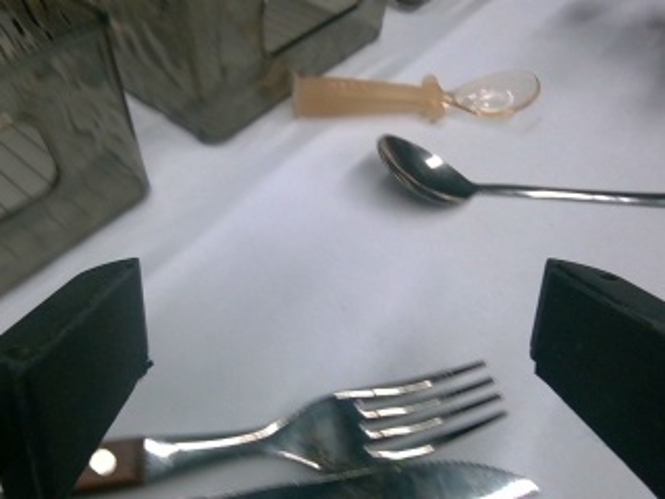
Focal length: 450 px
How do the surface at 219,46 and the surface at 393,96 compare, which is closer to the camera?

The surface at 219,46

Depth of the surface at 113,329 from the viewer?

~0.073 m

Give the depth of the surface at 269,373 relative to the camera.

~0.153 m

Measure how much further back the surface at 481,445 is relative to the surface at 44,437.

~0.091 m

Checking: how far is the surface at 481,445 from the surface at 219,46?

~0.176 m

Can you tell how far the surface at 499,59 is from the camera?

~0.292 m

